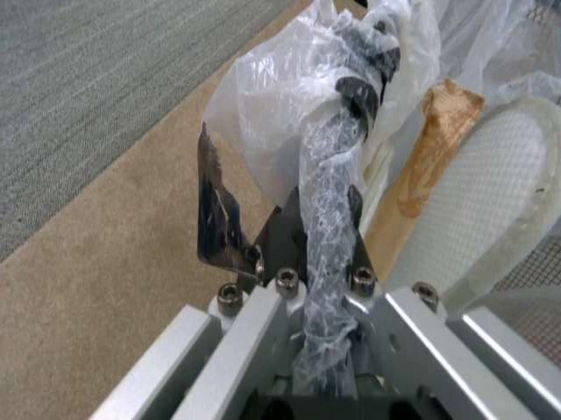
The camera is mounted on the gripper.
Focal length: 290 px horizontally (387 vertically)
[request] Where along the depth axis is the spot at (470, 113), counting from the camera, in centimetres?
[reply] around 15.0 cm
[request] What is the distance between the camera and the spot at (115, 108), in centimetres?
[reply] around 54.6 cm
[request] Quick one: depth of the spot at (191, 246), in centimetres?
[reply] around 43.3 cm
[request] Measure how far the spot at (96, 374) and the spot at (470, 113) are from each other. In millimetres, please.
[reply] around 413 mm
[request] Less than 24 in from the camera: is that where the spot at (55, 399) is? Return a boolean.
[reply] true
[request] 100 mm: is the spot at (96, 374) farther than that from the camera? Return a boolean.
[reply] true
